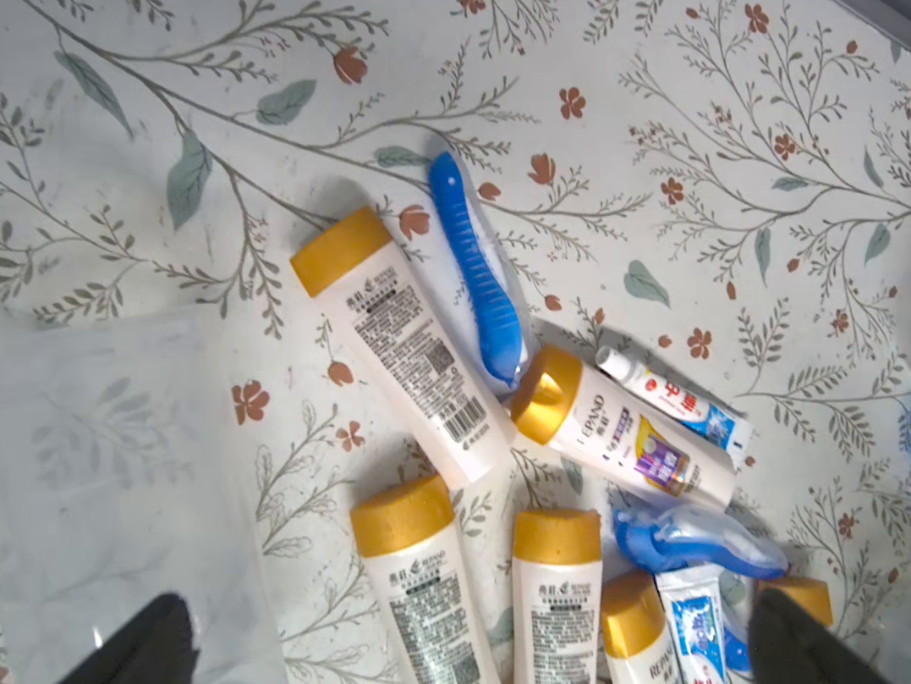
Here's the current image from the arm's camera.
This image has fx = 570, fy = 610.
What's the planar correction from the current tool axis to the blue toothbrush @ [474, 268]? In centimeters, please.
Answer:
Shift 0.6 cm to the right and 2.2 cm down.
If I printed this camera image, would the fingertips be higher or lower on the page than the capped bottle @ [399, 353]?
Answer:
The fingertips are lower in the camera image.
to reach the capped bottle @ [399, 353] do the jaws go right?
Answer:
No.
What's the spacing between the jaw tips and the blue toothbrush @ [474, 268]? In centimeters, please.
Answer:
roughly 18.4 cm
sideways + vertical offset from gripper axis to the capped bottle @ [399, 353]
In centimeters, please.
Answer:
To center the capped bottle @ [399, 353] on the tool axis, the gripper moves 2.6 cm to the left and 4.0 cm down.
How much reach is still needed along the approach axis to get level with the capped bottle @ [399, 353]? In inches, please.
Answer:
Still 5.6 in.
